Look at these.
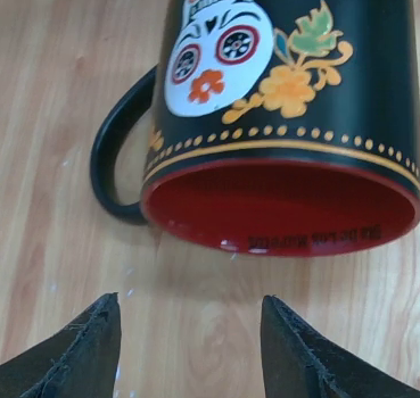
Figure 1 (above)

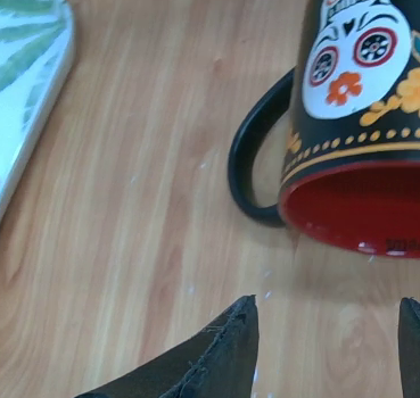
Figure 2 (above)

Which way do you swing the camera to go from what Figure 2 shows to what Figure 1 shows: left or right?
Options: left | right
right
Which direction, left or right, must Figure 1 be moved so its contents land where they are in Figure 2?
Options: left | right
right
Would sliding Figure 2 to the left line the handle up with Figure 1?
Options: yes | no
yes
